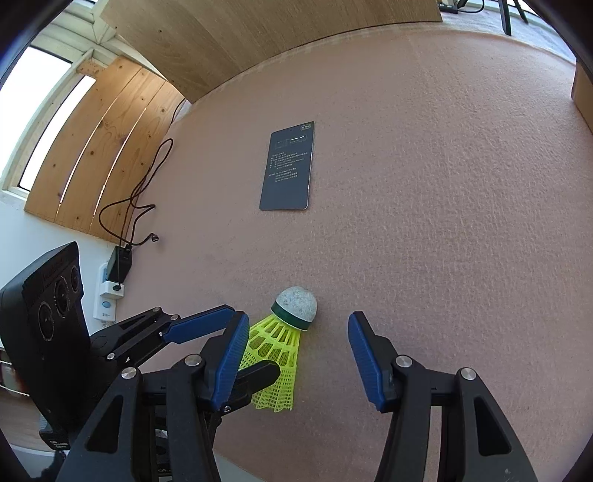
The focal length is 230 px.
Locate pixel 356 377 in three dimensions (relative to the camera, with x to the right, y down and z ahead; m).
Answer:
(0.037, 0.076, 0.127)

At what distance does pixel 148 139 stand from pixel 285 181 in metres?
0.468

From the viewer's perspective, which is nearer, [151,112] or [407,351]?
[407,351]

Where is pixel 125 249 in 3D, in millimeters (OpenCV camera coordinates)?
(-328, -15, 345)

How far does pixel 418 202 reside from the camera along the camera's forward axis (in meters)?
0.132

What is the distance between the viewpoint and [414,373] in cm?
6.5

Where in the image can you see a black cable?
[131, 198]

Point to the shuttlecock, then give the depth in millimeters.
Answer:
[281,349], 143 millimeters

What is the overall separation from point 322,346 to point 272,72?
378mm

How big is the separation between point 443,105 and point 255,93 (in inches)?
10.18

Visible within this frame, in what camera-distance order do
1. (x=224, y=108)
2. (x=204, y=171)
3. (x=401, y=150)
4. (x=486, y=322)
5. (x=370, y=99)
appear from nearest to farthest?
(x=486, y=322) → (x=401, y=150) → (x=370, y=99) → (x=204, y=171) → (x=224, y=108)

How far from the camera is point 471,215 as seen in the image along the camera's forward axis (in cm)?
11.2

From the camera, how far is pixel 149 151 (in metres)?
0.423

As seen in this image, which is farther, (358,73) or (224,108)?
(224,108)

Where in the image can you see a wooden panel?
(103, 148)

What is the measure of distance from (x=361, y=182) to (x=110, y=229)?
0.489 metres

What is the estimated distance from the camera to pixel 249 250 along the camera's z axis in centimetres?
19.6

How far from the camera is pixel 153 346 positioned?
132mm

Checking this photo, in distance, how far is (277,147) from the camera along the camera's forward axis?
8.31 inches

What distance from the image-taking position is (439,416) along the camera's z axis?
0.092 metres
